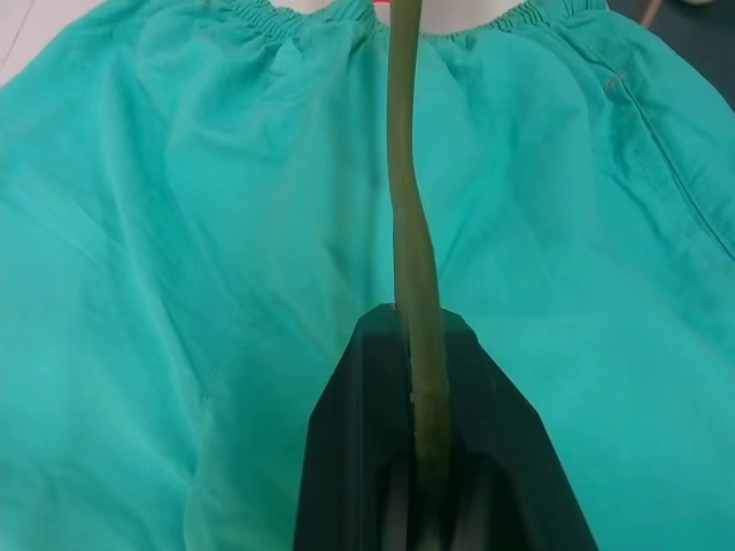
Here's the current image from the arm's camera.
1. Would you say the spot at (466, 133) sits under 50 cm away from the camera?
Yes
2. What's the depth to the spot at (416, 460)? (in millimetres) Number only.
61
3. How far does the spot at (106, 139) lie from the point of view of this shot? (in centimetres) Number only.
22.2
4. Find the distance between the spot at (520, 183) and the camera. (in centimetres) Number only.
19.5
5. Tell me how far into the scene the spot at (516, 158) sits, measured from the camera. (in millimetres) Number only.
199
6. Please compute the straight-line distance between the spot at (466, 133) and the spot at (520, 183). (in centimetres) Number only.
3.2
